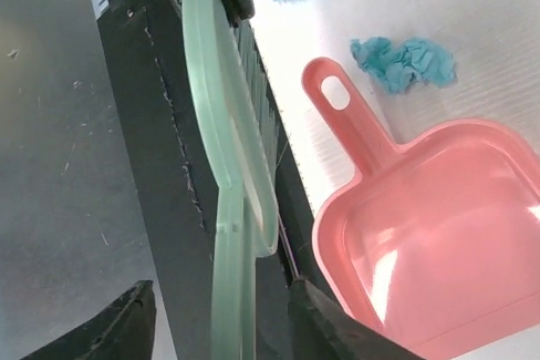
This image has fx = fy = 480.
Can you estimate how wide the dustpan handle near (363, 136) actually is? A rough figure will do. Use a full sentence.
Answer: The width across the dustpan handle near (363, 136) works out to 3 cm.
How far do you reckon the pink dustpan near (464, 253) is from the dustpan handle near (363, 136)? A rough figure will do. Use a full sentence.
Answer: Taking depth into account, the pink dustpan near (464, 253) and the dustpan handle near (363, 136) are 10 cm apart.
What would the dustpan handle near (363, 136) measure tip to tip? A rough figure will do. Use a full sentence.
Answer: The true length of the dustpan handle near (363, 136), not its pixel size, is 8 cm.
